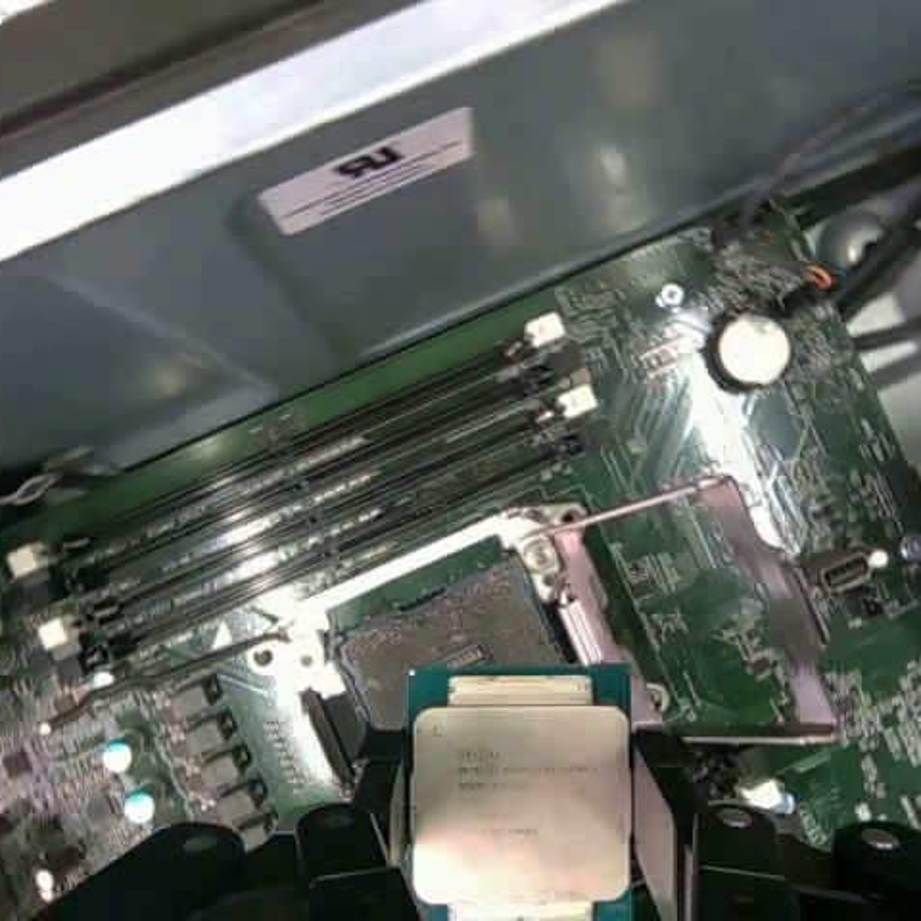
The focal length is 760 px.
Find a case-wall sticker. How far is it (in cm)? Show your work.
Position in the image: (367, 169)
Endpoints: (270, 216), (472, 129)
Size in pixels = sqrt((472 - 270)**2 + (216 - 129)**2) = 220 px
True size ~ 3.1 cm
Distance from the camera = focal length * true size / size in pixels = 760 * 3.1 / 220 = 10.7 cm
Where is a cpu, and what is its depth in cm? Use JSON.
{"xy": [517, 797], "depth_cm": 14.8}
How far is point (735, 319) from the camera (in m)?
0.21
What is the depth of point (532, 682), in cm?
15.6
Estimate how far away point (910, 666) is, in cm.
21.9
